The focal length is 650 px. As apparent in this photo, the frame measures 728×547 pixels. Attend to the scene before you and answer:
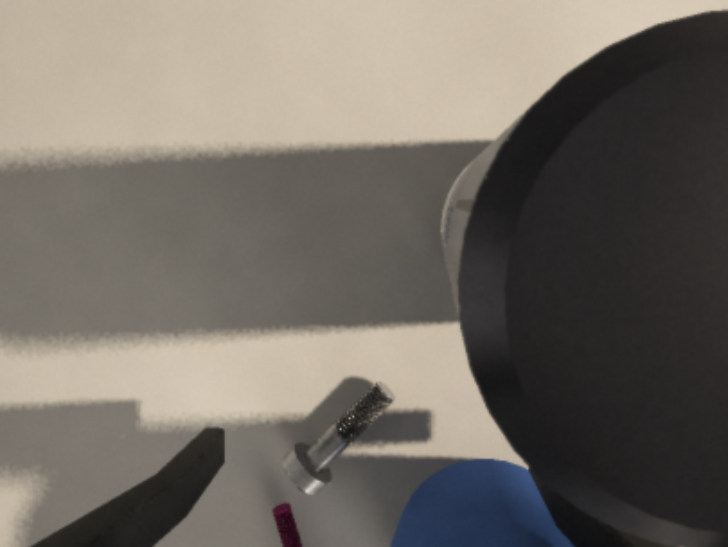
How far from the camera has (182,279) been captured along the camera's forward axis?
0.203 meters

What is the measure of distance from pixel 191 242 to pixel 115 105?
47 mm

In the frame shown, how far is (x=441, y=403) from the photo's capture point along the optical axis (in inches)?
7.82

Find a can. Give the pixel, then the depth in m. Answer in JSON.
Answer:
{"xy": [673, 281], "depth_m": 0.058}

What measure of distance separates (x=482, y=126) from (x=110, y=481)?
0.161 meters

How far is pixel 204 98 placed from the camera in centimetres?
19.6

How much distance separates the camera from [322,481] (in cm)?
19.2

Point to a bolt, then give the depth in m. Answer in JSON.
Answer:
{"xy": [317, 457], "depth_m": 0.193}

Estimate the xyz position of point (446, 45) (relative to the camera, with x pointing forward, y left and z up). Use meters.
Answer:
(0.187, -0.024, 0.066)

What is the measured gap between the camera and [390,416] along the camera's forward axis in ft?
0.659

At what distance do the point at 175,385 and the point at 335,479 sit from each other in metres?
0.058

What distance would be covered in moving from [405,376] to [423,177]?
0.061 m

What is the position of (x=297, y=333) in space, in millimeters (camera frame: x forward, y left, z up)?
(201, 20, -19)

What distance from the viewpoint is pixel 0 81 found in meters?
0.202

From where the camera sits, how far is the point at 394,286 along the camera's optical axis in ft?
0.644

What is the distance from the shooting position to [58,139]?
20.2 centimetres
